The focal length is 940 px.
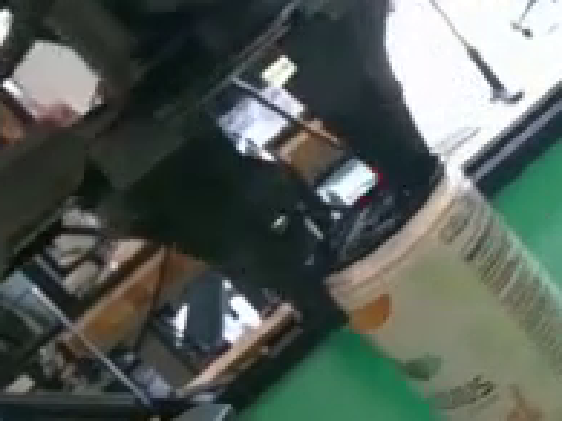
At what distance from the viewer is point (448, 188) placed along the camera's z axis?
10.88 inches

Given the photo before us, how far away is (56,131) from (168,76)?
3.6 centimetres

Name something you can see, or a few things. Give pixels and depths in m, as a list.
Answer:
- canned beverage (523, 384): 0.283 m

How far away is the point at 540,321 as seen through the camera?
0.928ft

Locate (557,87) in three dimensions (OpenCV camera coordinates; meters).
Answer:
(0.237, -0.105, 0.784)

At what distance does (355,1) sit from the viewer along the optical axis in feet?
0.990

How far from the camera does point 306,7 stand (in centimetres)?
30.1

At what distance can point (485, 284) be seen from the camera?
0.901 ft

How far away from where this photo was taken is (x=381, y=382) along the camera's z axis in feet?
2.039

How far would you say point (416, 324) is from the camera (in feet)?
0.904

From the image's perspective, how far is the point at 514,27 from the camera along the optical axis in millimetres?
3676

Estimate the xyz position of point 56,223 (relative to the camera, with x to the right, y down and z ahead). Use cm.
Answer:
(-5.7, 0.4, 26.0)
